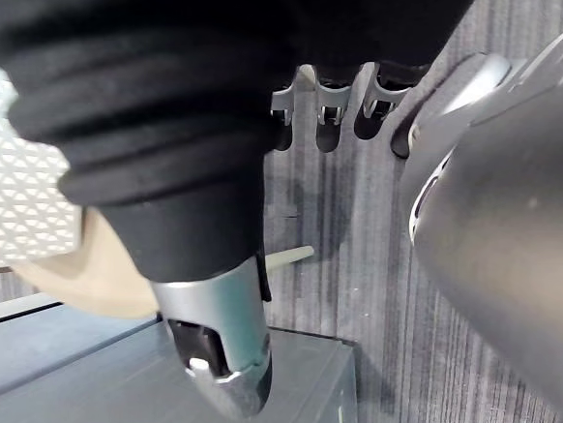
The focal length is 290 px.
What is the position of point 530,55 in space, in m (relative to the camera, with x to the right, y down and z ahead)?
(0.391, -0.245, 0.466)

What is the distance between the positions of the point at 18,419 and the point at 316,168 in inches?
24.75

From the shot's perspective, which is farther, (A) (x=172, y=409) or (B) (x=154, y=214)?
(A) (x=172, y=409)

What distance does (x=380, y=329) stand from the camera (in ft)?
1.943

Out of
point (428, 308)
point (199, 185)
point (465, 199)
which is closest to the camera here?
point (199, 185)

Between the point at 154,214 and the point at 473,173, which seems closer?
the point at 154,214

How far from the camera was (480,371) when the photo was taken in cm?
52.7

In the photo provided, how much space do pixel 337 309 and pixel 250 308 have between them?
602mm

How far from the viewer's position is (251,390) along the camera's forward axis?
0.246 ft

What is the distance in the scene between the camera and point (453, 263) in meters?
0.105

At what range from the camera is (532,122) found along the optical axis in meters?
0.086

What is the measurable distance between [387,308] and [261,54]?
0.617m

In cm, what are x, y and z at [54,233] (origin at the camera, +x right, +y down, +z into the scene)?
(-21.3, 2.1, 27.4)

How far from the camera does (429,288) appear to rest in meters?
0.553

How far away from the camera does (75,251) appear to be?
296mm

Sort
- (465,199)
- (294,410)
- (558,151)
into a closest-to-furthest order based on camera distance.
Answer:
(558,151)
(465,199)
(294,410)

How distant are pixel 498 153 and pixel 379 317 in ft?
1.855

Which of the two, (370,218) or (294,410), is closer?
(294,410)

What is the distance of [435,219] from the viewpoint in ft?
0.395

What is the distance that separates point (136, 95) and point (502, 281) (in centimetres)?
9.9

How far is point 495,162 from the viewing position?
0.308 feet

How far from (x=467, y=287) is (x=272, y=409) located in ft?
1.314

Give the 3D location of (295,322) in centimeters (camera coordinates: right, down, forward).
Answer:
(3.2, 25.7, 66.7)
